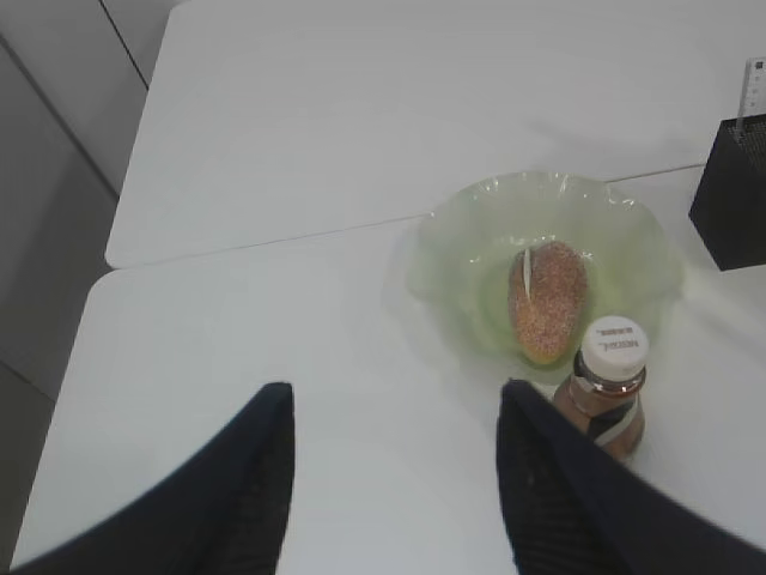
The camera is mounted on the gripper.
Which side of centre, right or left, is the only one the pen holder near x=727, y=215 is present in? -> Right.
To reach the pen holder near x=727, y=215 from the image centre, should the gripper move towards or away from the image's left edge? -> Away from.
